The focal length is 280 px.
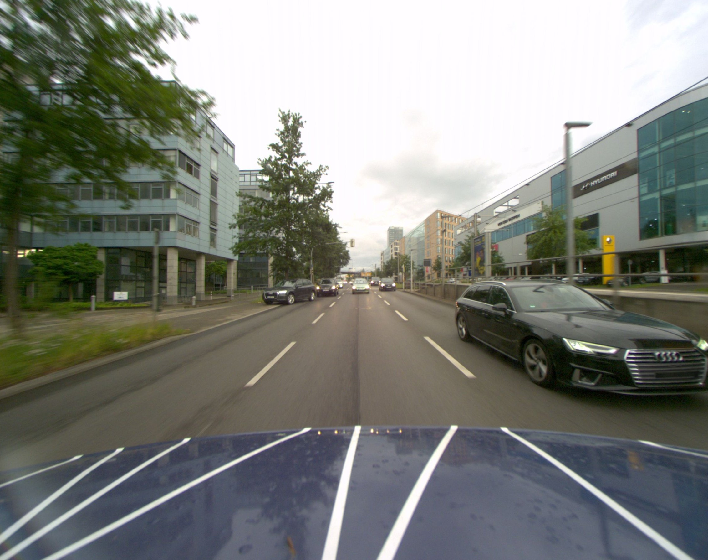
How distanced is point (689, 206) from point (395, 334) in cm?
4327

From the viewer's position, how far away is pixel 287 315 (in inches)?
530

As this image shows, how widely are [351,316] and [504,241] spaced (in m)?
66.0

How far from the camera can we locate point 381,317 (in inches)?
474

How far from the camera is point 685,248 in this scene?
3843 cm

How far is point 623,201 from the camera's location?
37.9 metres

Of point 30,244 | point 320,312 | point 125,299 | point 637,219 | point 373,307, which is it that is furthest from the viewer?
point 637,219

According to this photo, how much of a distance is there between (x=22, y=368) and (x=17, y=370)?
11.6 inches

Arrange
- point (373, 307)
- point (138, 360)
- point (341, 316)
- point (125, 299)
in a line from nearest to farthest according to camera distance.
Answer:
point (138, 360)
point (341, 316)
point (373, 307)
point (125, 299)

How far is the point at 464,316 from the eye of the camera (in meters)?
6.15

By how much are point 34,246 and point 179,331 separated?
34.7 meters

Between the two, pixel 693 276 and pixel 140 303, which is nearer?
pixel 140 303

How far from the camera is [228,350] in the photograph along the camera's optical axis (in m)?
6.98

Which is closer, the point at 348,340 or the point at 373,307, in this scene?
the point at 348,340

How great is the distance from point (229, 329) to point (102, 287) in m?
29.7

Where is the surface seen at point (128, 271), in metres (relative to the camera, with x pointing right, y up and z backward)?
(-24.35, 0.87, -31.26)

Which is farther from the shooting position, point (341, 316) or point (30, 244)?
point (30, 244)

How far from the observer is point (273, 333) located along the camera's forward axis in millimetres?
9114

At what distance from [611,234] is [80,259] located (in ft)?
206

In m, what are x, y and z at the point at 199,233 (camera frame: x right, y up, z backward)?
(-17.78, 5.35, -33.22)

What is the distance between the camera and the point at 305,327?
1013 centimetres

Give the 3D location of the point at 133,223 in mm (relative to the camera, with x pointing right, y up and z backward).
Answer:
(-25713, 6535, -33831)

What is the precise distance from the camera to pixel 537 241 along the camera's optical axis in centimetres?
3734
